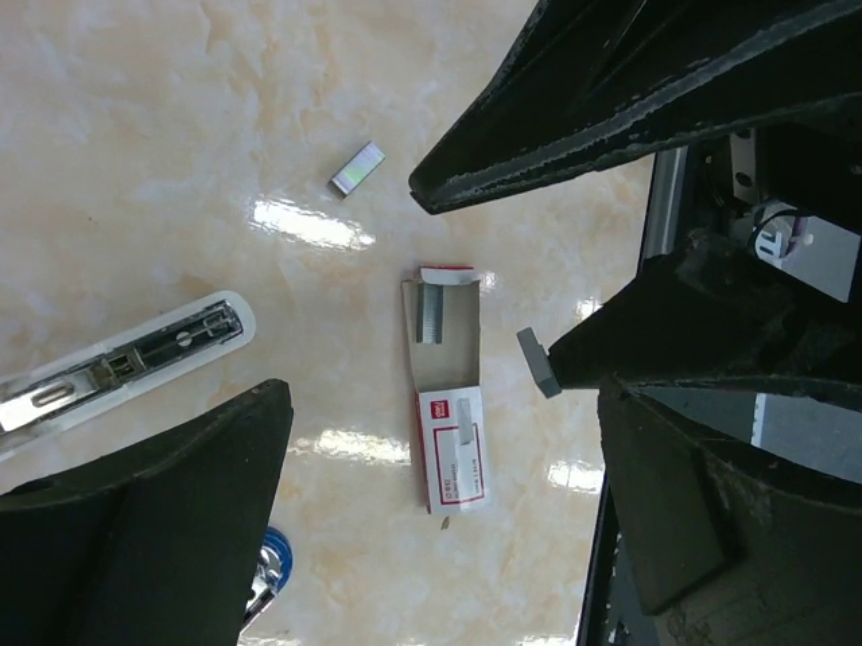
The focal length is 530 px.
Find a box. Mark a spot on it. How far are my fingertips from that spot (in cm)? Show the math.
Where the fingertips would meet: pixel (441, 391), depth ≈ 14.9 cm
Box: pixel (441, 299), depth ≈ 31.2 cm
Forward = object depth − fingertip depth = 31.2 − 14.9 = 16.3 cm
Right of the fingertips ≈ 0.1 cm
Down from the fingertips ≈ -3.4 cm
Total distance = √(forward² + right² + down²) = √(16.3² + 0.1² + (-3.4)²) = 16.7 cm
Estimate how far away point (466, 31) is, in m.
0.334
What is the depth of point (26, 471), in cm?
23.1
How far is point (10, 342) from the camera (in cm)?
23.1
